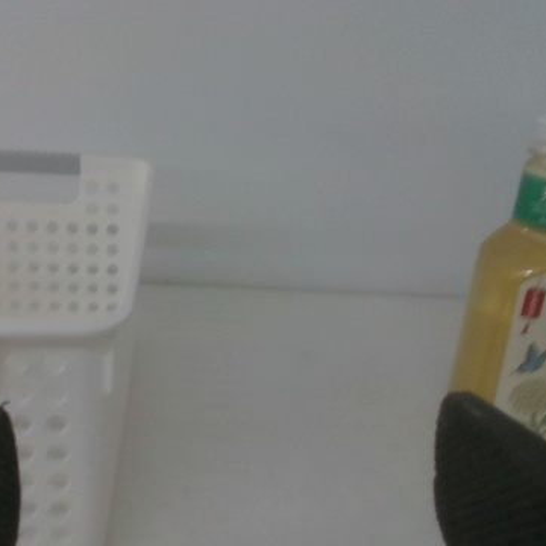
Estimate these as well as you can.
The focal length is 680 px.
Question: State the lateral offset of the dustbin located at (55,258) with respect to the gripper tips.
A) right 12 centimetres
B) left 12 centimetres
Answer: B)

